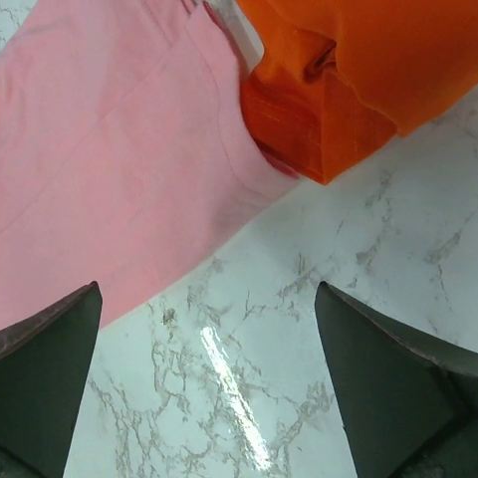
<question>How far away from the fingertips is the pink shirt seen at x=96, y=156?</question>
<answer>155 mm</answer>
